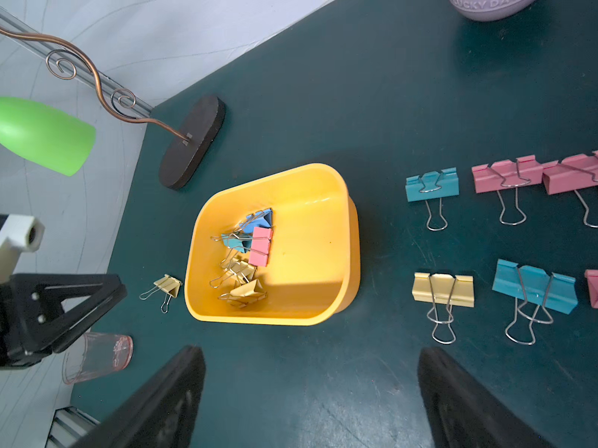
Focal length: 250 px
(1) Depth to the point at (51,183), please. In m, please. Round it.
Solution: The point at (51,183) sits about 0.58 m away.
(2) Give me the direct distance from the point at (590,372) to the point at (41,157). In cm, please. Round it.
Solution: Roughly 63 cm in a straight line.
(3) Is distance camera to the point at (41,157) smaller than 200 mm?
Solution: no
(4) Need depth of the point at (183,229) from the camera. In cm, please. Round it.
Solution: About 51 cm from the camera.
